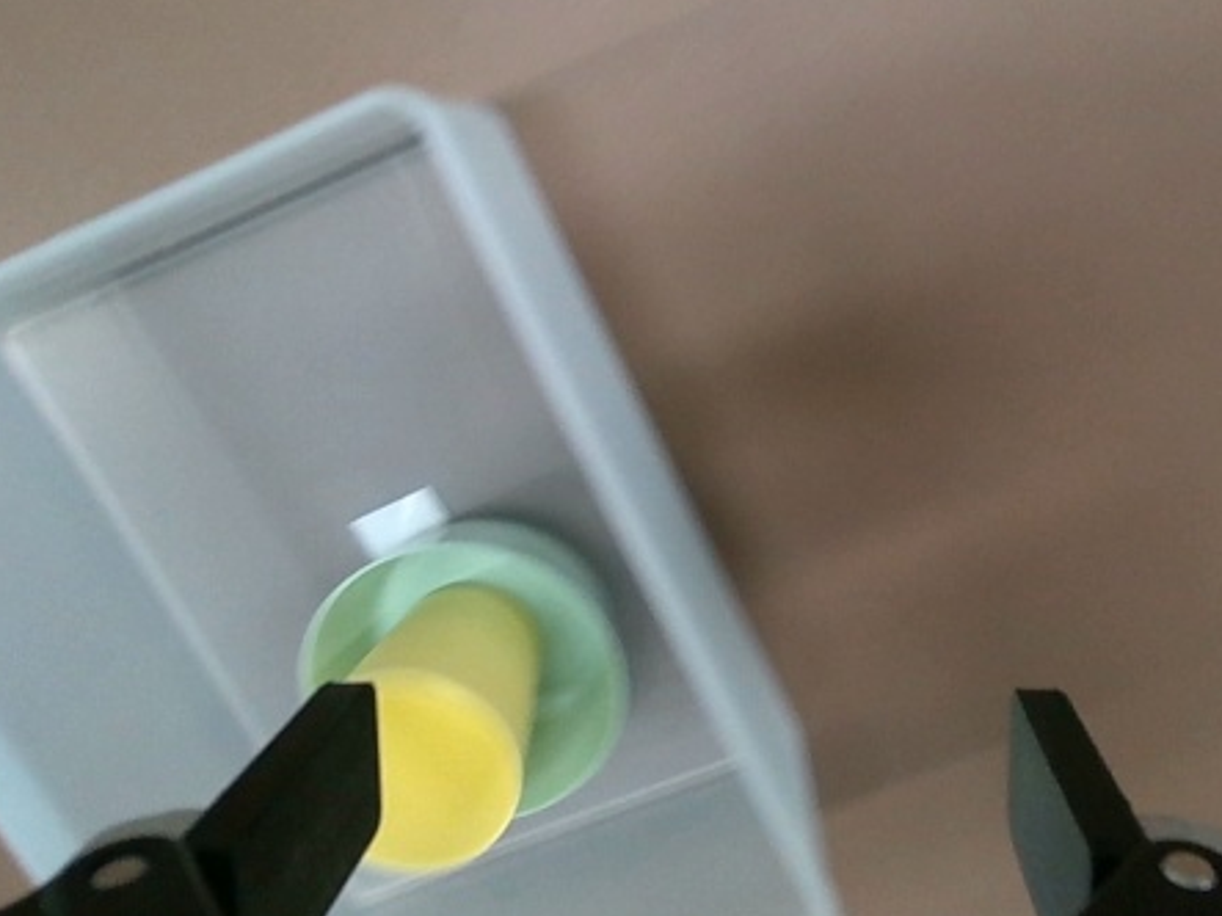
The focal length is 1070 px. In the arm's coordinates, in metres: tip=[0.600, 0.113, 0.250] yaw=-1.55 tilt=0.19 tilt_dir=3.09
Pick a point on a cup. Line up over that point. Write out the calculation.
Cup: at (456, 732)
Going straight down, the gripper lands at: (748, 283)
Gap right in the image ≈ -0.082 m
Gap up in the image ≈ -0.094 m
Image right, in the arm's axes = (cos(yaw), sin(yaw)) = (cos(-1.55), sin(-1.55)) = (0.021, -1.000)
Image up, in the arm's axes = (-sin(yaw), cos(yaw)) = (1.000, 0.021)
Move = gap right × image right + gap up × image up = -0.082 × (0.021, -1.000) + (-0.094) × (1.000, 0.021) = (-0.096, 0.080) m
Target = tip + move = (0.600, 0.113) + (-0.096, 0.080) = (0.504, 0.193) m
Length of the move = √((-0.096)² + 0.080²) = 0.125 m
Lined up already (within 0.02 m)? 0.125 ≥ 0.02, so no
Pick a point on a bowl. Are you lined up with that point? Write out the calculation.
Bowl: at (580, 644)
Going straight down, the gripper lands at: (748, 283)
Gap right in the image ≈ -0.065 m
Gap up in the image ≈ -0.126 m
Image right, in the arm's axes = (cos(yaw), sin(yaw)) = (cos(-1.55), sin(-1.55)) = (0.021, -1.000)
Image up, in the arm's axes = (-sin(yaw), cos(yaw)) = (1.000, 0.021)
Move = gap right × image right + gap up × image up = -0.065 × (0.021, -1.000) + (-0.126) × (1.000, 0.021) = (-0.127, 0.062) m
Target = tip + move = (0.600, 0.113) + (-0.127, 0.062) = (0.473, 0.175) m
Length of the move = √((-0.127)² + 0.062²) = 0.141 m
Lined up (within 0.02 m)? 0.141 ≥ 0.02, so no
